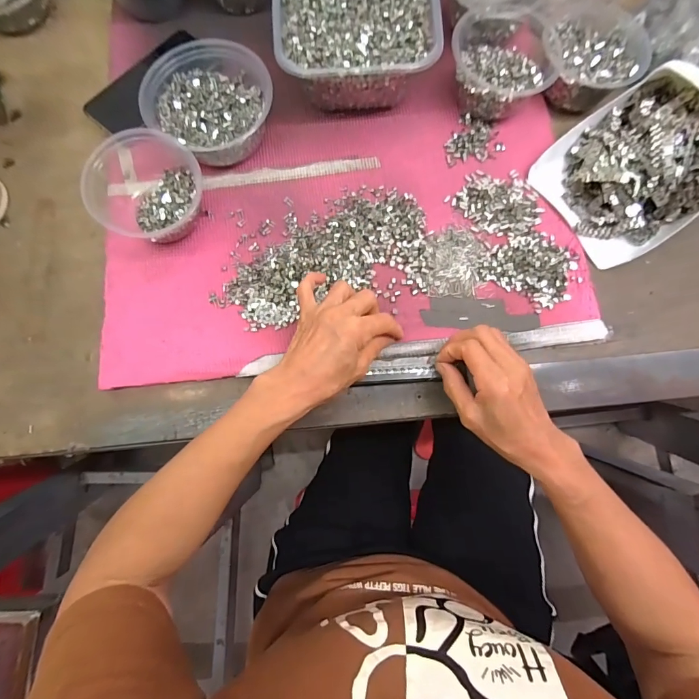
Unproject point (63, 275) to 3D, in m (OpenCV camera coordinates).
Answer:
(-0.323, -0.083, 0.437)

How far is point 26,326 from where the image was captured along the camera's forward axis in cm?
42.5

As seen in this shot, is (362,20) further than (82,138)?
No

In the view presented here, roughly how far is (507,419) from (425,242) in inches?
8.39

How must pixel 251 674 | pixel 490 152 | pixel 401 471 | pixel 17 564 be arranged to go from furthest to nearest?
pixel 17 564 > pixel 401 471 > pixel 490 152 > pixel 251 674

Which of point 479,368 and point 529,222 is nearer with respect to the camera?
point 479,368

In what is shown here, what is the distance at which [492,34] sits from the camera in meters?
0.459

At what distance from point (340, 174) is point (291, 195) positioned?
0.061 m

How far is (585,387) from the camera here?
39.9 cm

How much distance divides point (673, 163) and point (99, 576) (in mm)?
639

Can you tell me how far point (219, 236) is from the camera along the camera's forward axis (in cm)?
43.2

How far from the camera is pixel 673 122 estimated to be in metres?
0.398

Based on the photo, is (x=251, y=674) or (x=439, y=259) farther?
(x=439, y=259)

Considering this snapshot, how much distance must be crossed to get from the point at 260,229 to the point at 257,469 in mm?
772

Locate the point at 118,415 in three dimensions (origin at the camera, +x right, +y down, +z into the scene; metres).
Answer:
(-0.240, 0.068, 0.402)

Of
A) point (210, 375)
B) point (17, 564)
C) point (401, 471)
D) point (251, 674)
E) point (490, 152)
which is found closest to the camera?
point (251, 674)

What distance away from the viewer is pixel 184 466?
316 millimetres

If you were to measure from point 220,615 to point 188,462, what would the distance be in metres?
0.723

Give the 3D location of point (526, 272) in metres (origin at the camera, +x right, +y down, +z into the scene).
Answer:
(0.189, -0.082, 0.413)

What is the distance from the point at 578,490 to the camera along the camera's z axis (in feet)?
1.037

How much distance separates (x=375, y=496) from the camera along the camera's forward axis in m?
0.579

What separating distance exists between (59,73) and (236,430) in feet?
1.708

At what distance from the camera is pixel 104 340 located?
0.409 metres
